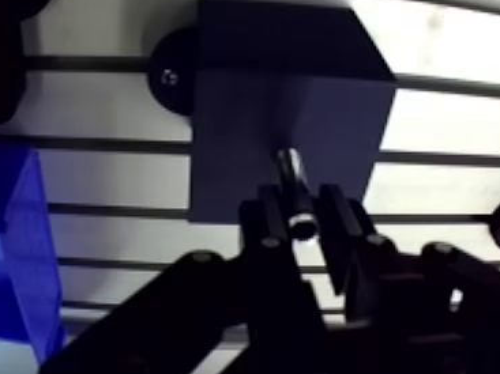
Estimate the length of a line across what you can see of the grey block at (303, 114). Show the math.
True span: about 7.2 cm
Edge pixels: (194, 109), (387, 119)
Span in pixels = sqrt((387 - 194)^2 + (119 - 109)^2) = 193 px
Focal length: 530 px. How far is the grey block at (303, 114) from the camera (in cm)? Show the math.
Distance from the camera = focal length * true span / span in pixels = 530 * 7.2 / 193 = 19.8 cm
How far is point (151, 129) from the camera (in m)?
0.278
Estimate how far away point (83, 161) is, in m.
0.291
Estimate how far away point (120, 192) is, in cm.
30.5
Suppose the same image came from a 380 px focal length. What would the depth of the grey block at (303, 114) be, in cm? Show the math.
Distance from the camera = focal length * true span / span in pixels = 380 * 7.2 / 193 = 14.2 cm
